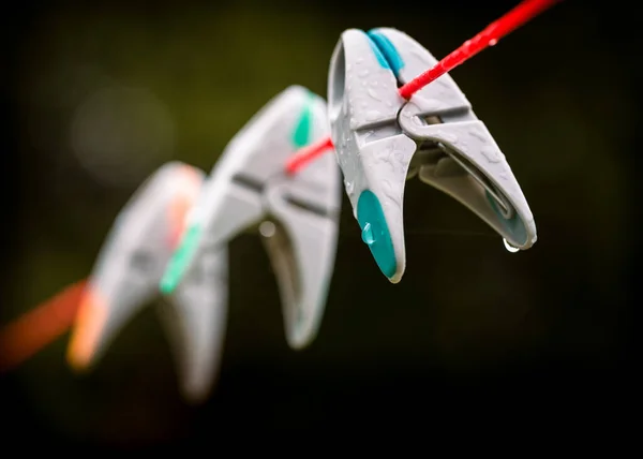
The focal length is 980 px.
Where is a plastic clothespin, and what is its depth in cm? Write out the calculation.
Position in the image: (274, 208)
Opposite edges: (274, 97), (294, 348)
Size in the image = √((294 − 274)² + (348 − 97)²) = 252 px
Real size ≈ 7.0 cm
Distance from the camera = focal length × real size ÷ size in the image = 980 × 7.0 ÷ 252 = 27.2 cm
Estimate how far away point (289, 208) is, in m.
0.27
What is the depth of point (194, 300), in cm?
32.7
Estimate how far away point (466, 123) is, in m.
0.20
